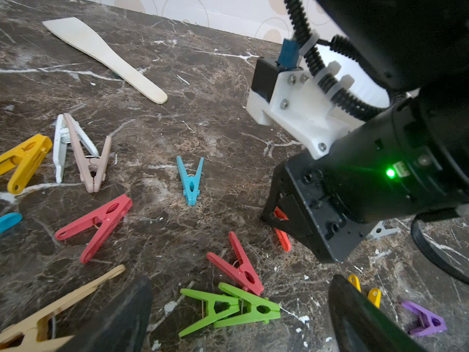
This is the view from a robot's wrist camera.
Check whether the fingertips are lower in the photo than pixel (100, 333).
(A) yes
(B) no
B

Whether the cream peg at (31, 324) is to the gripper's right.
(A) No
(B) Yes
A

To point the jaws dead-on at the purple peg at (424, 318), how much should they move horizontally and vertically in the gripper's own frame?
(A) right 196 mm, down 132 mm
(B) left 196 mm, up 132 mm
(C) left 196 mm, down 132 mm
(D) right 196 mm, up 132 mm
A

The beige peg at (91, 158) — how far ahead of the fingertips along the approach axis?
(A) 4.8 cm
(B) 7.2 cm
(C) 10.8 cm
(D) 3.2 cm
C

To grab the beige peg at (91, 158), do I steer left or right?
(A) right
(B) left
B

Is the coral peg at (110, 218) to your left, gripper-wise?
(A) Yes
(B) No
A

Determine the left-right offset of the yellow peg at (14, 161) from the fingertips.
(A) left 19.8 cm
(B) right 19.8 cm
A

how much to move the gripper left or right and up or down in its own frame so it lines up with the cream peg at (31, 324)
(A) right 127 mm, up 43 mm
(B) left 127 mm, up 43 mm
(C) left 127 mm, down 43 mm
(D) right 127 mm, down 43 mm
C

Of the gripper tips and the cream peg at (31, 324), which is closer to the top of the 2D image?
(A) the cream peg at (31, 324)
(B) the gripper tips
B

